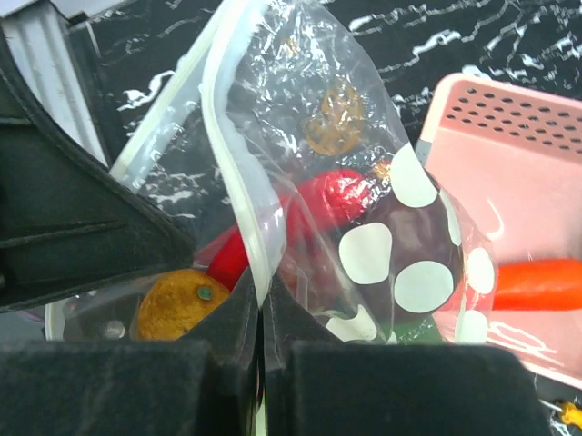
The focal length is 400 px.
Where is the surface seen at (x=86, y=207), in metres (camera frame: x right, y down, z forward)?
(-0.075, -0.004, 0.139)

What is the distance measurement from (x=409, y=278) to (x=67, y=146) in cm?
15.0

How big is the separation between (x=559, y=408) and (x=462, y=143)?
25.3 centimetres

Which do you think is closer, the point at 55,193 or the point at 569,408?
the point at 55,193

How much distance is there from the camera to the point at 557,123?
336 millimetres

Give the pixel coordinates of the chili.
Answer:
[326, 204]

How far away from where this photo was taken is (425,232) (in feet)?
0.603

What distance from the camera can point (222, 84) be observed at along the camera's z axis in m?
0.131

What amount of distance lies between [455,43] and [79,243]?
0.423m

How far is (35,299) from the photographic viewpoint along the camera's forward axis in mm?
129

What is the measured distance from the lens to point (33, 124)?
119mm

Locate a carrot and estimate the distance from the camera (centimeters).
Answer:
(547, 283), 33.6 centimeters

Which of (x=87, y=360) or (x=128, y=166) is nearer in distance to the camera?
(x=87, y=360)

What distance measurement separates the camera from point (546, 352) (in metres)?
0.363

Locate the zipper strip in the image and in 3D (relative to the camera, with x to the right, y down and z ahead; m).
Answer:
(230,155), at (-0.019, -0.019, 0.120)

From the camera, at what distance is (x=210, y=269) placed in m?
0.193

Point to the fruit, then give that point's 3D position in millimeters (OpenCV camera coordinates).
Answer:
(175, 304), at (-55, 41, 184)

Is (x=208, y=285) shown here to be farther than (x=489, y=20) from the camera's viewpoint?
No

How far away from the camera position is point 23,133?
0.120 meters

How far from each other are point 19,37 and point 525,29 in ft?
1.876

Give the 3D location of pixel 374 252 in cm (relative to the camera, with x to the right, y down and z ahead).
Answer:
(3.8, 1.6, 18.2)
